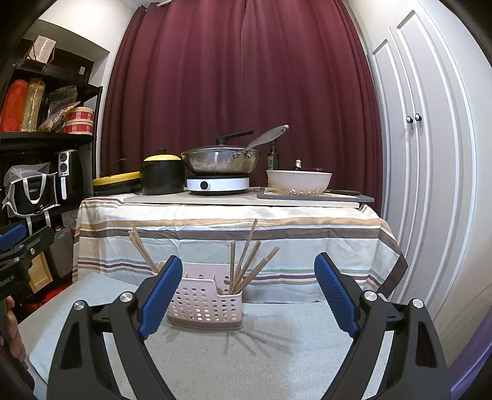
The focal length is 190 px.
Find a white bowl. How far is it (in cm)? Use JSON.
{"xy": [286, 182], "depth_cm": 58.4}
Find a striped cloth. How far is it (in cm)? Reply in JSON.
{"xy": [359, 242], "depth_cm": 47.7}
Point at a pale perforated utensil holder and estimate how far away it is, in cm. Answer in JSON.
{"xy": [202, 303], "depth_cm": 34.6}
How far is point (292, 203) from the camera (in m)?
0.578
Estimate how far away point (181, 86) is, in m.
0.973
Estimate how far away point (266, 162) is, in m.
0.989
